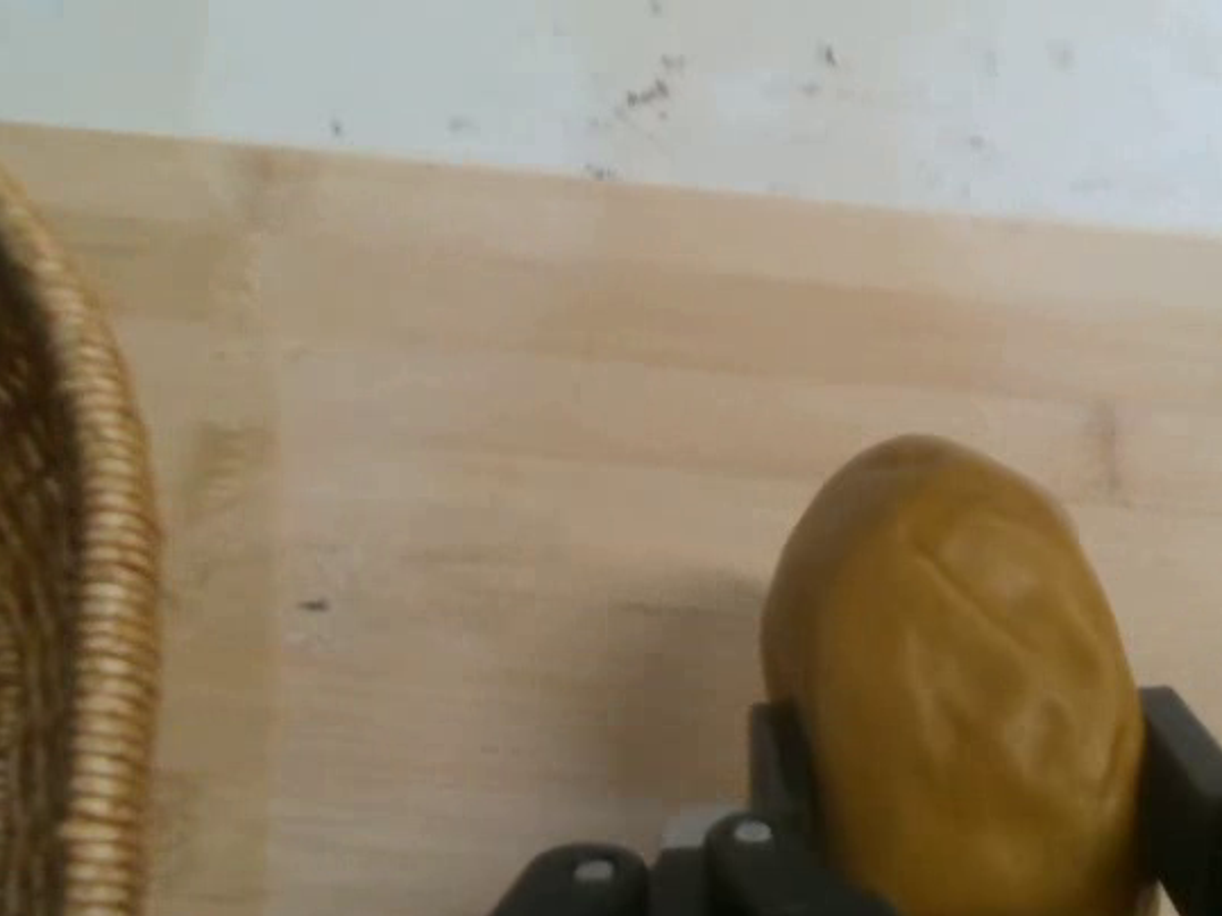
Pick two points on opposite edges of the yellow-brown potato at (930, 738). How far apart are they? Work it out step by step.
True size ≈ 4.2 cm
Edges: (822, 785), (1124, 656)
Size in the image = sqrt((1124 - 822)^2 + (785 - 656)^2) = 328 px
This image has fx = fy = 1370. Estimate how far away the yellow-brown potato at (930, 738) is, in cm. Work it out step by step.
Depth = focal length * true size / size in the image = 1370 * 4.2 / 328 = 17.5 cm
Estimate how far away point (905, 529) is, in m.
0.178
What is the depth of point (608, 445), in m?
0.285
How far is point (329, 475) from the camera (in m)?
0.279
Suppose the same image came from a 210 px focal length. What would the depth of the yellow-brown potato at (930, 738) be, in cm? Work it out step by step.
Depth = focal length * true size / size in the image = 210 * 4.2 / 328 = 2.7 cm
